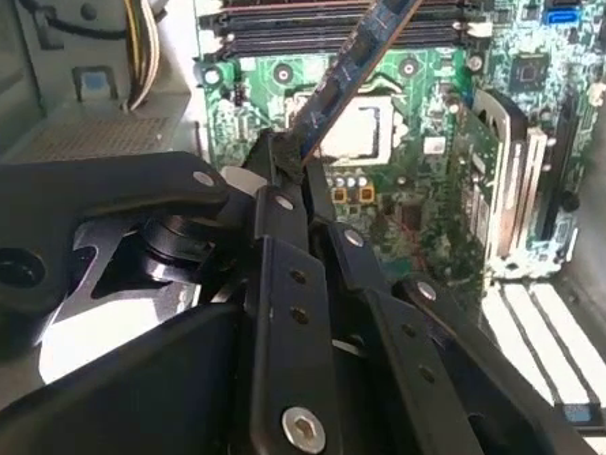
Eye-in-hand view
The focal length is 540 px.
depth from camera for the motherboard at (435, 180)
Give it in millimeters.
365 mm
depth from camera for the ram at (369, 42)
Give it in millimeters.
144 mm
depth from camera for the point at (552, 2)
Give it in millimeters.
300 mm
